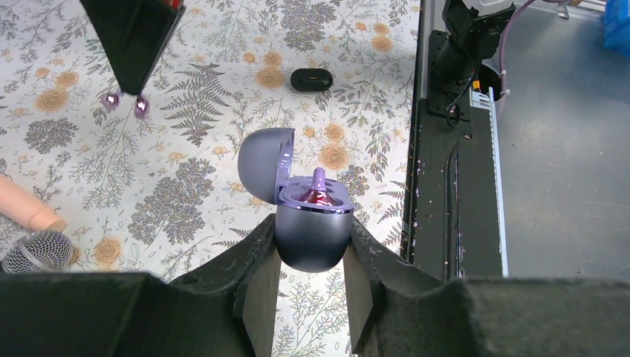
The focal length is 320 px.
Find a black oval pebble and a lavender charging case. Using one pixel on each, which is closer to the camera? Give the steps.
Black oval pebble: pixel (311, 79), depth ≈ 49.4 cm
Lavender charging case: pixel (313, 226), depth ≈ 10.3 cm
Compare the depths: 10.3 < 49.4
Closer: lavender charging case
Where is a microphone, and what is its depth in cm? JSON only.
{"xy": [40, 254], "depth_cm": 32.2}
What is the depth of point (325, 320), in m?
0.368
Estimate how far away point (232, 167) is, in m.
0.438
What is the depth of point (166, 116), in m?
0.462
